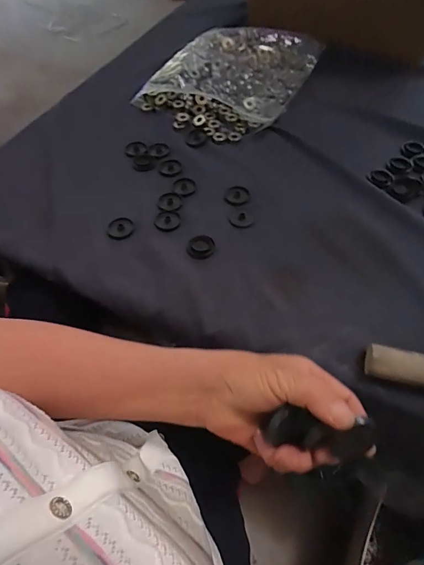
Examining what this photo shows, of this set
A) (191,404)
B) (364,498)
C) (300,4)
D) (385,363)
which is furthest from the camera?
(300,4)

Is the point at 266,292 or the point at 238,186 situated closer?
the point at 266,292

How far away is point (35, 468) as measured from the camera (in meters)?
0.205

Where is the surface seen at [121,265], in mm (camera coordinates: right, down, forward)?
(-109, -21, 444)

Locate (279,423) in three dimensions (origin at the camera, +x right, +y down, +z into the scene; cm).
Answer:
(4.5, 9.4, 24.3)

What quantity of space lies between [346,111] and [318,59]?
0.152m

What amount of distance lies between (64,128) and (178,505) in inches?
23.67

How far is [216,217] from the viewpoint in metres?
0.482

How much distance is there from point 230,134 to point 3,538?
1.885 feet

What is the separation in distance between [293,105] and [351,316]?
1.383ft

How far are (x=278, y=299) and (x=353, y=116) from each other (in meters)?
0.430

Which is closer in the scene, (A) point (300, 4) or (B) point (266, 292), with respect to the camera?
(B) point (266, 292)

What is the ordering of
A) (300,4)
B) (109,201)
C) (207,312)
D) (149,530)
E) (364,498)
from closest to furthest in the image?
1. (149,530)
2. (207,312)
3. (109,201)
4. (364,498)
5. (300,4)

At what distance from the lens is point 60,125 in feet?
2.074

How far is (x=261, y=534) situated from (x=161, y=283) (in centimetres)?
56.2

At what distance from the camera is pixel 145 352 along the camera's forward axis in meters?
0.291

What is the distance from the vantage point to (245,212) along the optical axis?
1.589 ft

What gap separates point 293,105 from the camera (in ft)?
2.062

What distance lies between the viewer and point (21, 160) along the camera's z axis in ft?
2.011

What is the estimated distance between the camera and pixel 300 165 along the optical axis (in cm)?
54.2

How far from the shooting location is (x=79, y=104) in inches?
26.14

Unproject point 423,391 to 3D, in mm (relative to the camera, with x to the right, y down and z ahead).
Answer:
(187, 96, 319)

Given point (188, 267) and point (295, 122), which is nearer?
point (188, 267)
